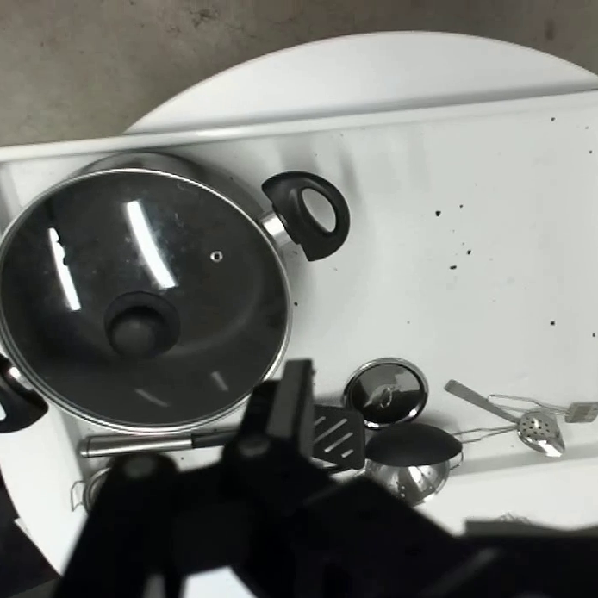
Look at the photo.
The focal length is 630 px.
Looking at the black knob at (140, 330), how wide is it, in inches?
1.9 in

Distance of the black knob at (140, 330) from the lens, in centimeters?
52.8 cm

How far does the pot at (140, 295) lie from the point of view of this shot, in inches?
21.3 in

